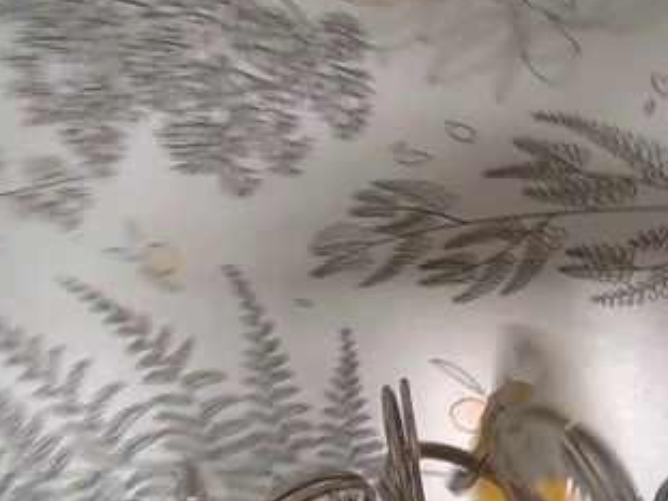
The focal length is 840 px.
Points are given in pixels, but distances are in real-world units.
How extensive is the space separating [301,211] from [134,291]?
0.05 metres

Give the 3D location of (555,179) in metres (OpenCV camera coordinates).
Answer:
(0.039, -0.013, 0.148)

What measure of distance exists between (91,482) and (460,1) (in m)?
0.15

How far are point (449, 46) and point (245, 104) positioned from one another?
0.04m

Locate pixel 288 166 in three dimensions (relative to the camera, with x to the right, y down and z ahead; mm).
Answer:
(-9, -16, 165)

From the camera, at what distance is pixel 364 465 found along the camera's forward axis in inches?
7.24

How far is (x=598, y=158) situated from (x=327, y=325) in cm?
6.4

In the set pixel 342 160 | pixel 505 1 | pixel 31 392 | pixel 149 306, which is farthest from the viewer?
pixel 31 392

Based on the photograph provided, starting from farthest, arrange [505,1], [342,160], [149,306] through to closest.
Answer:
[149,306], [342,160], [505,1]

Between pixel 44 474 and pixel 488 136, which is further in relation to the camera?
pixel 44 474

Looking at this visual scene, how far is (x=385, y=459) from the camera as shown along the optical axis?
0.18 m

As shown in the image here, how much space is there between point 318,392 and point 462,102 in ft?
0.23

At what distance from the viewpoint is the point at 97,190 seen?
0.18 m

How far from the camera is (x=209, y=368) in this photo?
189 mm

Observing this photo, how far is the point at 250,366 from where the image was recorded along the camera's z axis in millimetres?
185

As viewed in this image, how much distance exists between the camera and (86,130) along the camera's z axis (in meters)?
0.18

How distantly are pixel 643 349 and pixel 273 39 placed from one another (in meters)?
0.09

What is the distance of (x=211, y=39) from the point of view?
0.527ft

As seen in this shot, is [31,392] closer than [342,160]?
No

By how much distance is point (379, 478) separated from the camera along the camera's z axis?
0.18 meters

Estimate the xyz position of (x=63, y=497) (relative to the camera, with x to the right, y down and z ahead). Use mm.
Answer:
(-71, 64, 220)

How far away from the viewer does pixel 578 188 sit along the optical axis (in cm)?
14.7

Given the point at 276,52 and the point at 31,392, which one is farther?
the point at 31,392
